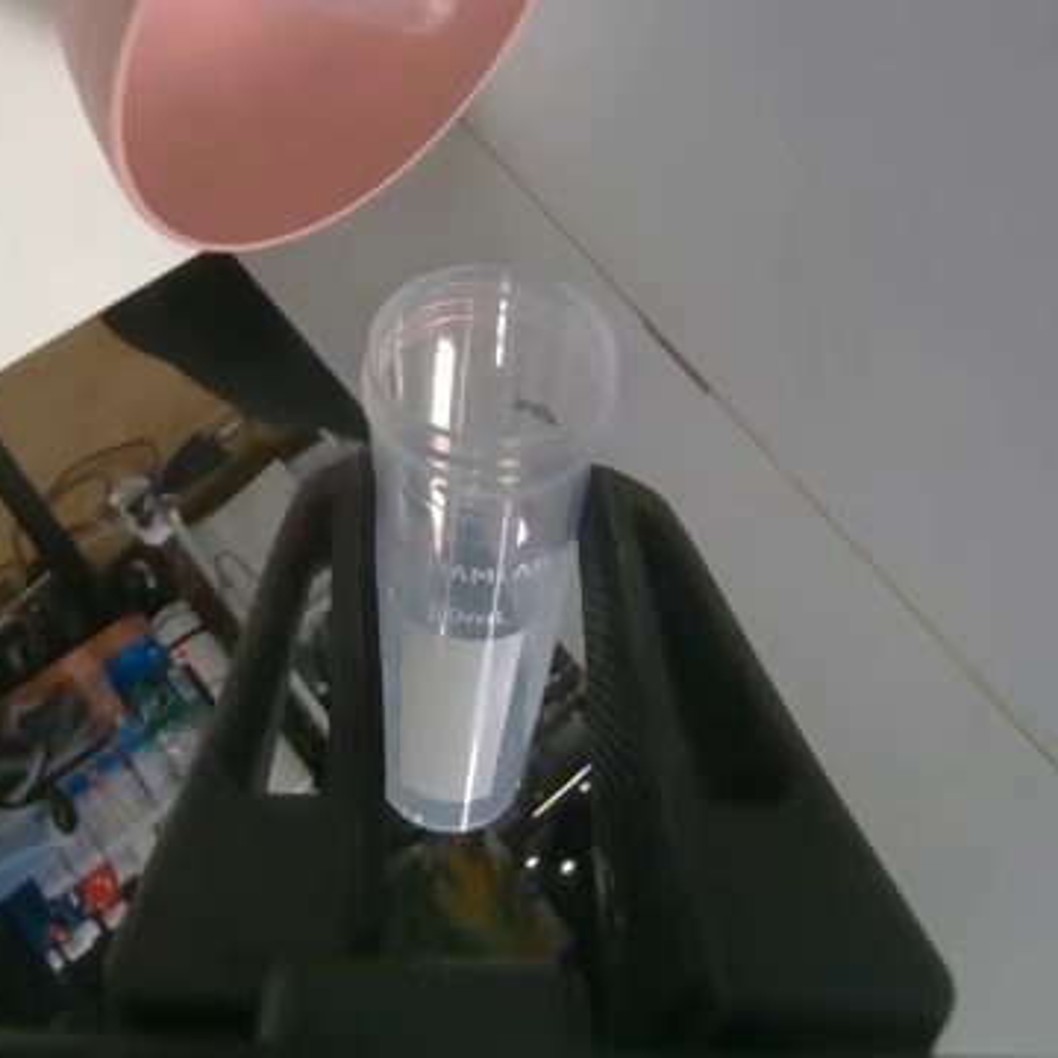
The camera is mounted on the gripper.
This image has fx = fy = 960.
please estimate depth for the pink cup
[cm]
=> Approx. 30.5 cm.
